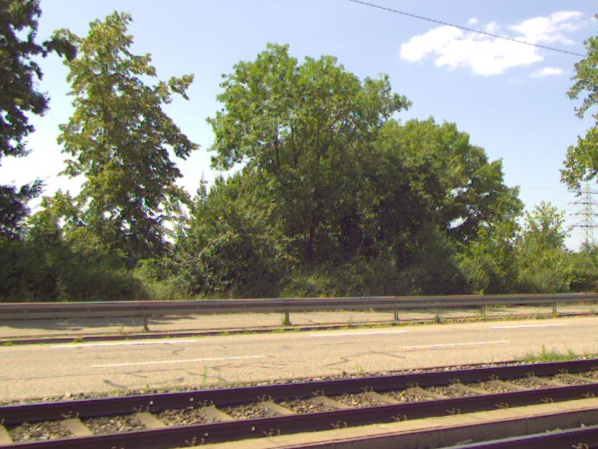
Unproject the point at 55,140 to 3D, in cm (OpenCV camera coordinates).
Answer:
(-955, -313, 2864)

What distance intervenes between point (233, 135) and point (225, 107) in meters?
2.63

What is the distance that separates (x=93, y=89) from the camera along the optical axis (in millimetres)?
24941

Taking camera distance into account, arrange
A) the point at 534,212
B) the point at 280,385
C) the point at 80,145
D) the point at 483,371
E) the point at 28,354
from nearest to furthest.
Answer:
1. the point at 280,385
2. the point at 483,371
3. the point at 28,354
4. the point at 80,145
5. the point at 534,212

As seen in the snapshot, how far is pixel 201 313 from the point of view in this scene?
67.4 ft

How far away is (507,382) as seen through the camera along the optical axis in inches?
347

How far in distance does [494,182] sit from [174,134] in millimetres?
55475

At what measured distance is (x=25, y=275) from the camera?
762 inches

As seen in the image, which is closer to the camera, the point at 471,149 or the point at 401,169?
the point at 401,169

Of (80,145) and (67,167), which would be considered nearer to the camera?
(67,167)

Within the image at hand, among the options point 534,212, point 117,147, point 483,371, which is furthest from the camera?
point 534,212

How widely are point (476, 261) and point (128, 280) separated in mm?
15335

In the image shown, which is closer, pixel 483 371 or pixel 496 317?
pixel 483 371

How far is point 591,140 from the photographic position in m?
36.5

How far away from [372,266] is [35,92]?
499 inches

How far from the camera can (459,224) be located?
77268 millimetres

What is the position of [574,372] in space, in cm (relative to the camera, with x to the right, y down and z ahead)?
(383, 197, 981)

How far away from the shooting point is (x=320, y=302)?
64.8 ft

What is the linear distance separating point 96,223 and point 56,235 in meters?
3.20

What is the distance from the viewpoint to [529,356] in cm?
1095

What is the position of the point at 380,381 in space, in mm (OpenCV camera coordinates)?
(975, 1797, 8500)

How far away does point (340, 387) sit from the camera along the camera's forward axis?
27.1ft

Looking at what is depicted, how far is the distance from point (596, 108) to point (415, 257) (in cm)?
1580
